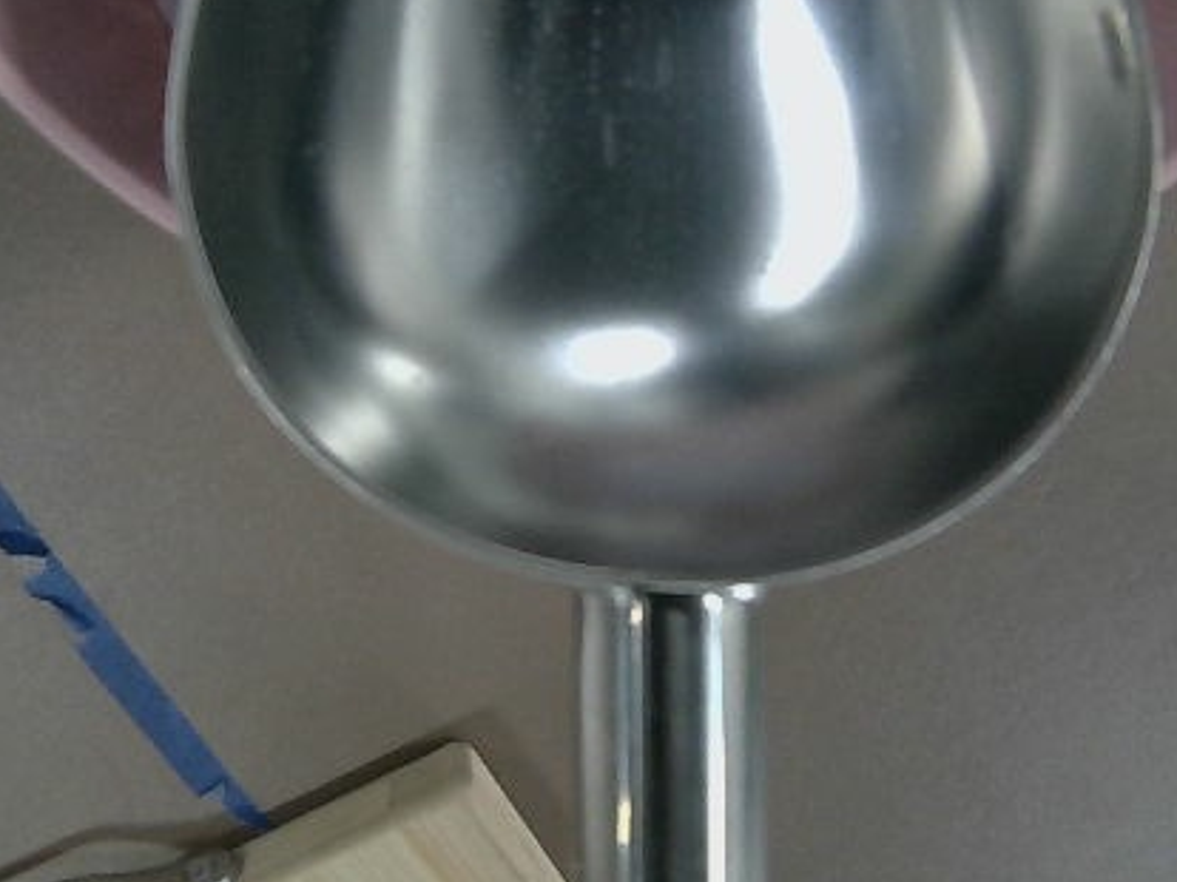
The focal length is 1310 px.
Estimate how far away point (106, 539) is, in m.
0.280
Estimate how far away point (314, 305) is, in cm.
12.1
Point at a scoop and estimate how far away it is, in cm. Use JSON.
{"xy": [663, 135], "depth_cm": 11.6}
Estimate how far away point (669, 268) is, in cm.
11.7
